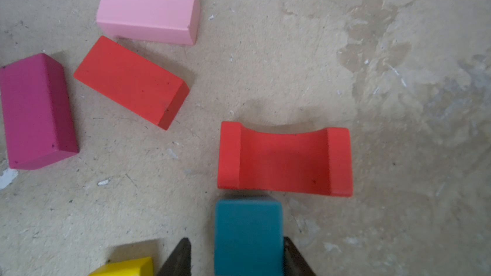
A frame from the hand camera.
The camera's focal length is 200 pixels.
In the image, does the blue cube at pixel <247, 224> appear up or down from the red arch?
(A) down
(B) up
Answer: (A)
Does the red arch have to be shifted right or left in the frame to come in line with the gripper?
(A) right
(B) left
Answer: (B)
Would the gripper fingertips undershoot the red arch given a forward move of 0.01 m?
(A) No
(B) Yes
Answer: (B)
